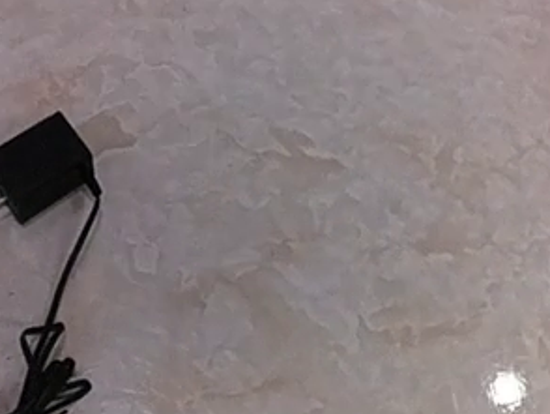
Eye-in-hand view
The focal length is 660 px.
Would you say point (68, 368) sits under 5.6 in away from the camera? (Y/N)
N
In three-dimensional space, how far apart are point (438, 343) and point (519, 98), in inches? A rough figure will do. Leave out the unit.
8
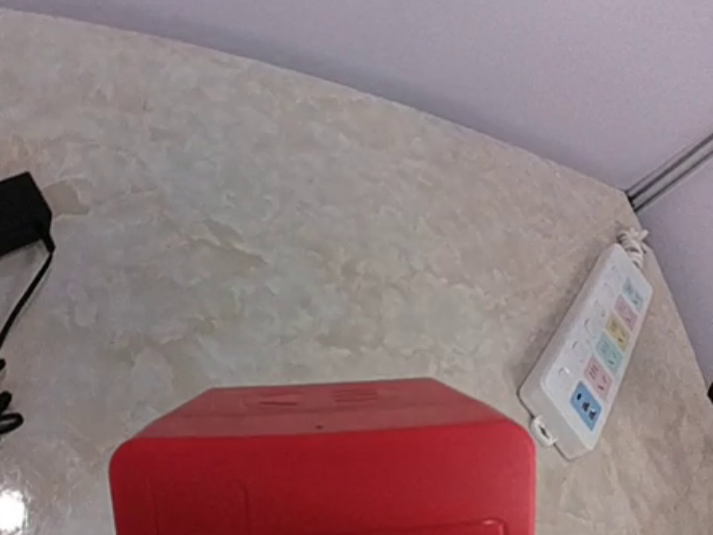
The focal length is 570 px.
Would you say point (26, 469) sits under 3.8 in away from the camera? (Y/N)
N
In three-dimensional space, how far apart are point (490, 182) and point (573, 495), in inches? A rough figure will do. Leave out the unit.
13
